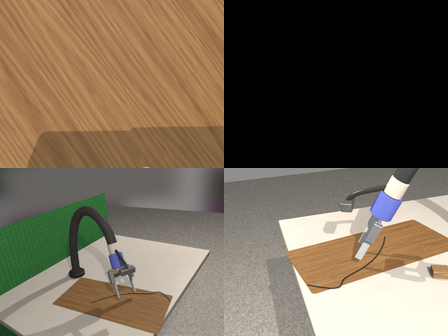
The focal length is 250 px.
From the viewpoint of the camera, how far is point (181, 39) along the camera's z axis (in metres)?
0.167

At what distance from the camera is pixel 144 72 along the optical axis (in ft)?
0.527

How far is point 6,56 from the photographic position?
0.149 metres

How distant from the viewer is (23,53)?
5.94 inches
